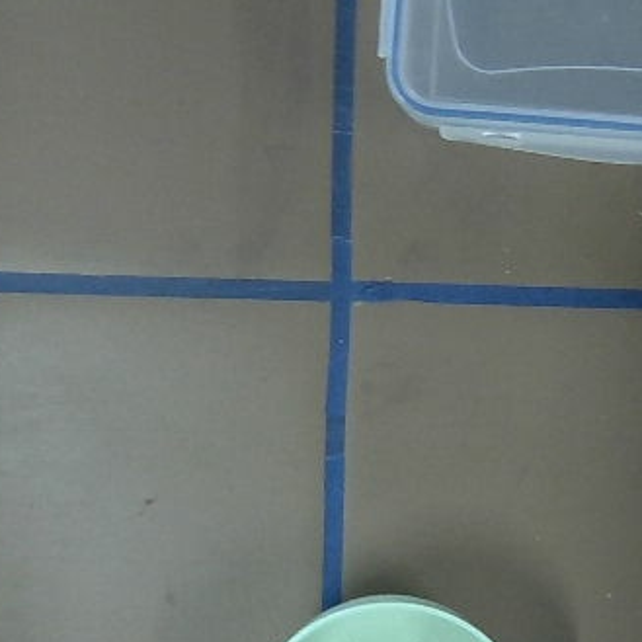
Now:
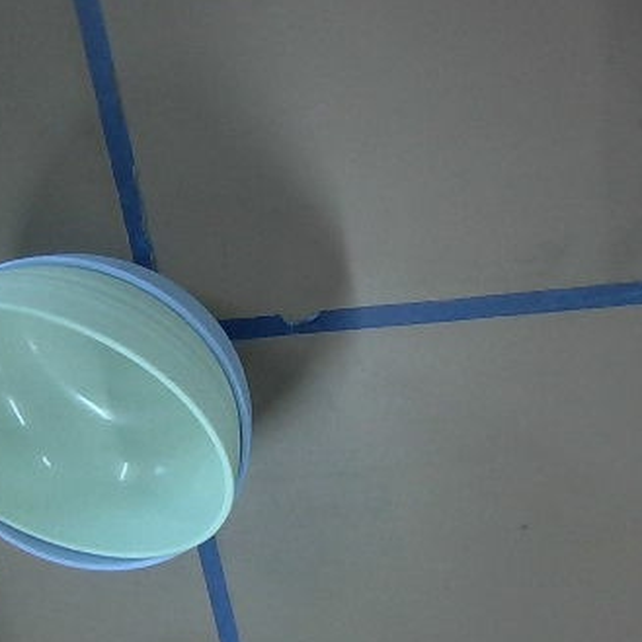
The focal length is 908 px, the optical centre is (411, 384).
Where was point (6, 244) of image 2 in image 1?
out of view
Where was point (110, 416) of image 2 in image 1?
out of view
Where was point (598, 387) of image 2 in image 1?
[222, 370]
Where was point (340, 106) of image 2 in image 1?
[23, 97]
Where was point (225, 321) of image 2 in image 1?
out of view
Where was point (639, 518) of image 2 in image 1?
[253, 501]
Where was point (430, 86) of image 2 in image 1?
[98, 93]
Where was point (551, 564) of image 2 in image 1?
[171, 543]
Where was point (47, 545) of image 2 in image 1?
out of view
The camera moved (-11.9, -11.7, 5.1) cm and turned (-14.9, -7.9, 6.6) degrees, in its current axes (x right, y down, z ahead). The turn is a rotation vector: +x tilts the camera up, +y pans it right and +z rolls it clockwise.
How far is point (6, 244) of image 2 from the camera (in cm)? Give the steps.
In image 1: out of view, so can't triangulate
Depth ≈ 38.5 cm
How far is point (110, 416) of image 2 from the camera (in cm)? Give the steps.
In image 1: out of view, so can't triangulate
Depth ≈ 40.0 cm
